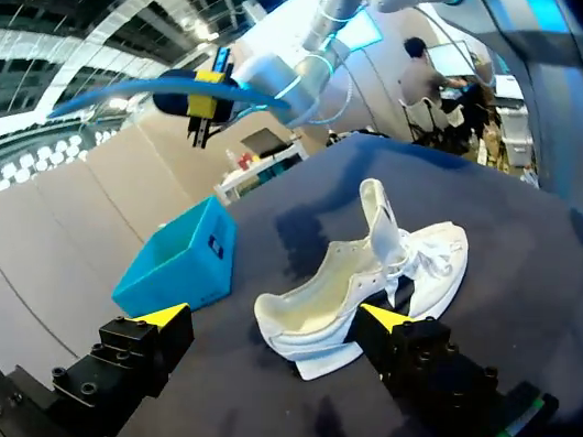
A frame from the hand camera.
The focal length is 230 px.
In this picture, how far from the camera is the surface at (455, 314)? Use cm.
Approximately 21.3 centimeters

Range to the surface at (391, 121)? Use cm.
Approximately 197.7 centimeters

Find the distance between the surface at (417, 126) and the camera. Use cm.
Approximately 185.2 centimeters

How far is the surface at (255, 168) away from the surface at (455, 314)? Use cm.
Approximately 174.0 centimeters

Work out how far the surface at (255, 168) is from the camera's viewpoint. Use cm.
Approximately 180.6 centimeters

